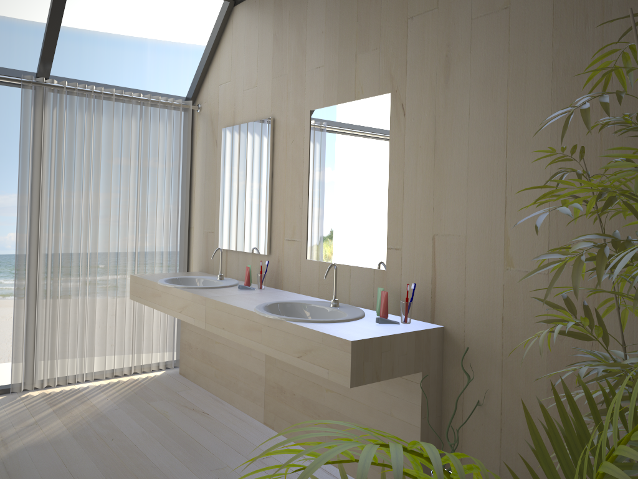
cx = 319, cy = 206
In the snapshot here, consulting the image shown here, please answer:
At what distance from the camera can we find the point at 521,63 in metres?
2.13

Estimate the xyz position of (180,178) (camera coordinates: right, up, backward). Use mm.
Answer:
(-1084, 216, -4314)

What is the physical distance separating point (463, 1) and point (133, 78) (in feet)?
41.6

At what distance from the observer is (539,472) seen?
2.02m

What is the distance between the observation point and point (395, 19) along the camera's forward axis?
2.67 metres

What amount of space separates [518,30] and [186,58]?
13069mm

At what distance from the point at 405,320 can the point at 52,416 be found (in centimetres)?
227

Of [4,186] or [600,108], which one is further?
[4,186]

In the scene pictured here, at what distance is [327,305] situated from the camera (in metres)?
2.79

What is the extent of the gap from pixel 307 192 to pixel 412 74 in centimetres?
96

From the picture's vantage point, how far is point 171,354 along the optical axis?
4.24 metres

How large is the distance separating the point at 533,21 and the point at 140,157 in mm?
2977

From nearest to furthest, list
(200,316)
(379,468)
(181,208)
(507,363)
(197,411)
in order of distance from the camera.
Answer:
(507,363) → (379,468) → (200,316) → (197,411) → (181,208)

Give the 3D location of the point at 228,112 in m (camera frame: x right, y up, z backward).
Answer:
(-0.65, 0.68, -3.98)

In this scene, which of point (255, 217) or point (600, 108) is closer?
point (600, 108)

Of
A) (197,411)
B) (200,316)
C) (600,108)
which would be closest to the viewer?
(600,108)

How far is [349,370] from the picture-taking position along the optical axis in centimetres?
206

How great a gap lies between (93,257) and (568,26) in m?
3.30

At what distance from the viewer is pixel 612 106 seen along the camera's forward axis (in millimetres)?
1854

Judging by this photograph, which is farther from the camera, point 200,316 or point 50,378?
point 50,378

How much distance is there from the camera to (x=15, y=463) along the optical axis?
105 inches

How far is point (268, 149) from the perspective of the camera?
138 inches

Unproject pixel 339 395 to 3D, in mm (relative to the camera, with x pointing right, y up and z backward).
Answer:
(100, -928, -2715)
